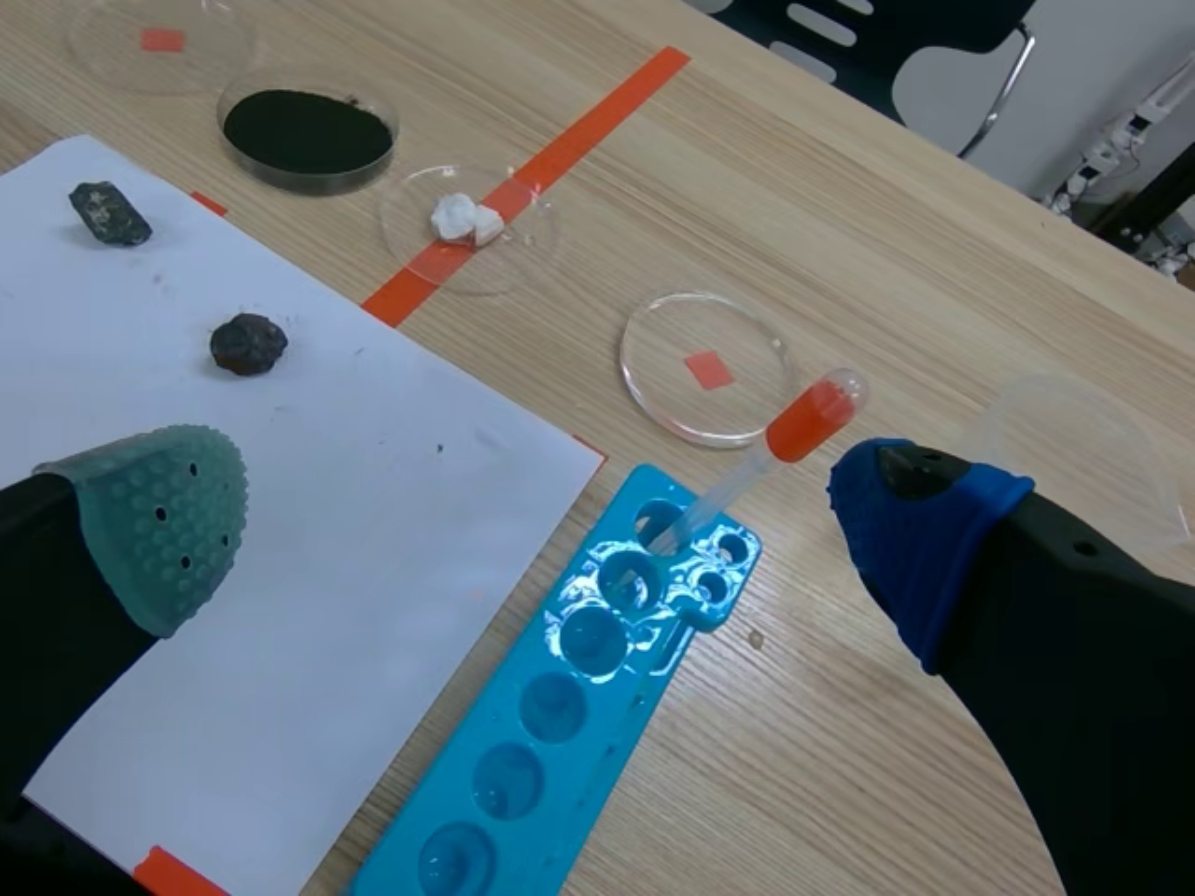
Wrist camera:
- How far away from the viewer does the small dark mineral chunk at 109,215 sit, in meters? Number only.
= 0.307
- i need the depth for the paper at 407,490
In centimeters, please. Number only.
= 29.5
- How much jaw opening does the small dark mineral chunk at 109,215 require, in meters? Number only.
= 0.019
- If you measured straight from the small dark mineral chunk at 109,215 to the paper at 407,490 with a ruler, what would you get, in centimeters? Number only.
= 17.6
